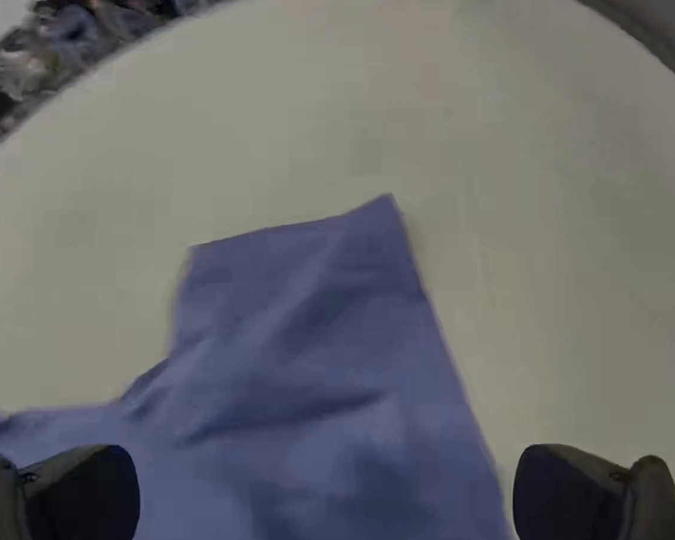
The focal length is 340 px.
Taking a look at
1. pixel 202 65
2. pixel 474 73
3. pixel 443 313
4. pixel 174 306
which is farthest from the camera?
pixel 202 65

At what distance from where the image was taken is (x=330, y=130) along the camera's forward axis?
286mm

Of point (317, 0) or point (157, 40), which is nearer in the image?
point (317, 0)

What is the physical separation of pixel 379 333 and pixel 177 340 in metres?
0.141

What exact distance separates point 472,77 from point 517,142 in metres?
0.100

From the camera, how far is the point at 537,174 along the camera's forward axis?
229 mm

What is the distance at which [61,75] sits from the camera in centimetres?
259.7

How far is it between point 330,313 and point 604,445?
0.613 ft

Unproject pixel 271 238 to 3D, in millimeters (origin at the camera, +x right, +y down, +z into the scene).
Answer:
(-48, -23, 243)

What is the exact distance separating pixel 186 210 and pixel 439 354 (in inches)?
9.29

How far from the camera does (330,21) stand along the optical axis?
0.421 metres

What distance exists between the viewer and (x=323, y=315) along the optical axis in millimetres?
207

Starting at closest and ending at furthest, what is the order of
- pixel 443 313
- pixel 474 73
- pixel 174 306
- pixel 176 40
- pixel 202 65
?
pixel 443 313, pixel 174 306, pixel 474 73, pixel 202 65, pixel 176 40

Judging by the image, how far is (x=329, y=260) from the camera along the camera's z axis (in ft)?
0.716

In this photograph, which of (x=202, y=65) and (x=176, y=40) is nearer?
(x=202, y=65)

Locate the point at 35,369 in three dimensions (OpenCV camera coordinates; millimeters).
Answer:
(-300, 94, 236)

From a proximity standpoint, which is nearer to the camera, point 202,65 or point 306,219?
point 306,219

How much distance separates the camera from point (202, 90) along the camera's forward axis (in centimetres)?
39.4

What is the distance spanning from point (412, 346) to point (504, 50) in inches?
14.08

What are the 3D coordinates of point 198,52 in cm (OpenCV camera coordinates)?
(-23.9, -38.8, 48.8)

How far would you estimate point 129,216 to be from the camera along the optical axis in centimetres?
29.7

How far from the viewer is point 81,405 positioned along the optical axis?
0.211 metres

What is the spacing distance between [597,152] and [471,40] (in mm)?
208
